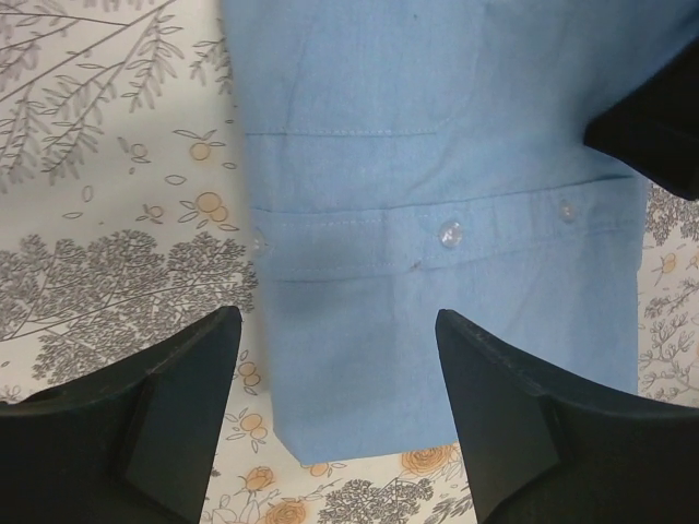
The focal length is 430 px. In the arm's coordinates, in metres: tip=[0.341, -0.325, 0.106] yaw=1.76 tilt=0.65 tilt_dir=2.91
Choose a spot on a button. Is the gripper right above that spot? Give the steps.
Button: at (452, 231)
Where the gripper would land: (300, 267)
Offset right in the picture ≈ 0.082 m
Offset up in the picture ≈ 0.013 m
Picture right, in the arm's axes = (cos(yaw), sin(yaw)) = (cos(1.76), sin(1.76)) = (-0.188, 0.982)
Picture up, in the arm's axes = (-sin(yaw), cos(yaw)) = (-0.982, -0.188)
Move = offset right × picture right + offset up × picture up = 0.082 × (-0.188, 0.982) + 0.013 × (-0.982, -0.188) = (-0.028, 0.078) m
New position = tip + move = (0.341, -0.325) + (-0.028, 0.078) = (0.313, -0.247) m
Length of the move = √((-0.028)² + 0.078²) = 0.083 m
Lined up (within 0.02 m)? 0.083 ≥ 0.02, so no
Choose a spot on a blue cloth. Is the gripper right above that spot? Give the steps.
Blue cloth: at (404, 120)
Where the gripper would land: (300, 267)
Offset right in the picture ≈ 0.053 m
Offset up in the picture ≈ 0.068 m
Picture right, in the arm's axes = (cos(yaw), sin(yaw)) = (cos(1.76), sin(1.76)) = (-0.188, 0.982)
Picture up, in the arm's axes = (-sin(yaw), cos(yaw)) = (-0.982, -0.188)
Move = offset right × picture right + offset up × picture up = 0.053 × (-0.188, 0.982) + 0.068 × (-0.982, -0.188) = (-0.077, 0.039) m
New position = tip + move = (0.341, -0.325) + (-0.077, 0.039) = (0.264, -0.286) m
Length of the move = √((-0.077)² + 0.039²) = 0.086 m
Lined up (within 0.02 m)? 0.086 ≥ 0.02, so no
